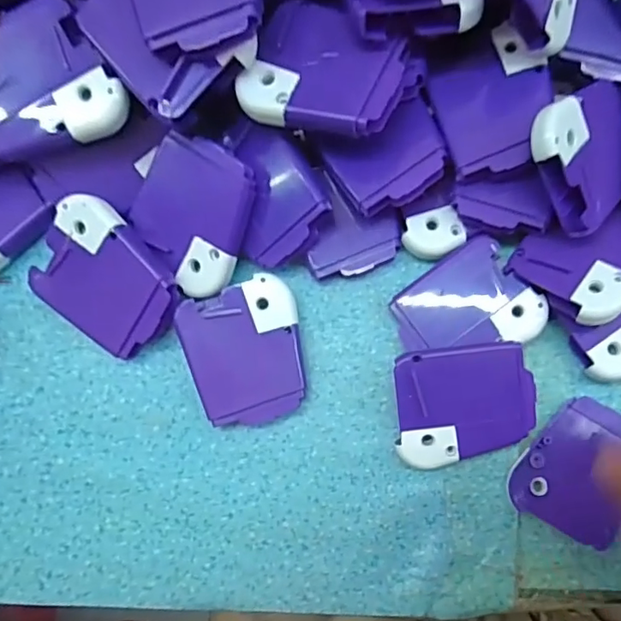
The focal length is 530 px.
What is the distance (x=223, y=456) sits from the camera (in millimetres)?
247

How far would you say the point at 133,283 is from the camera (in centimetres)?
25.1

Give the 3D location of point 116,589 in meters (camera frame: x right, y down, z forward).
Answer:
(-0.086, 0.126, 0.239)

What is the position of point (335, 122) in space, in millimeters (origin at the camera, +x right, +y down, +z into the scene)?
(12, -72, 222)

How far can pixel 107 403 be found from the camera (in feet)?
0.856

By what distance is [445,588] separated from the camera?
21.7 centimetres

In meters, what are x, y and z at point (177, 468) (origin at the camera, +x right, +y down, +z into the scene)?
(-0.059, 0.074, 0.249)

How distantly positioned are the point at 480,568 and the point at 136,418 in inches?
6.78

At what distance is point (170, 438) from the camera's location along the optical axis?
25.3cm

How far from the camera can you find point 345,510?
232mm

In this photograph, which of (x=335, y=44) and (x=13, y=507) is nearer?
(x=335, y=44)

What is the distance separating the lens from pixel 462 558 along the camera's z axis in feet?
0.718

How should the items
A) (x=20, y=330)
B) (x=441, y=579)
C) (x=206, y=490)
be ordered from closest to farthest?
(x=441, y=579) < (x=206, y=490) < (x=20, y=330)

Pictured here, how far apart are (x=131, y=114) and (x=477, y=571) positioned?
250 mm

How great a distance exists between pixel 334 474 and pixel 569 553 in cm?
11.4

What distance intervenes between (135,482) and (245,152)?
6.16 inches

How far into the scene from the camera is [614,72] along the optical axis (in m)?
0.223

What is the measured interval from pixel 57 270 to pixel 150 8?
0.372ft

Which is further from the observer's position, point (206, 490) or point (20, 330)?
point (20, 330)

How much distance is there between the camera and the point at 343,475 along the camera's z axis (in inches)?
9.32

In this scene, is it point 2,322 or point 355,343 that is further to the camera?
point 2,322

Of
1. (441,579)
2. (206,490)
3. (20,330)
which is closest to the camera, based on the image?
(441,579)

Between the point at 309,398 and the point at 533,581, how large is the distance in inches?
5.21
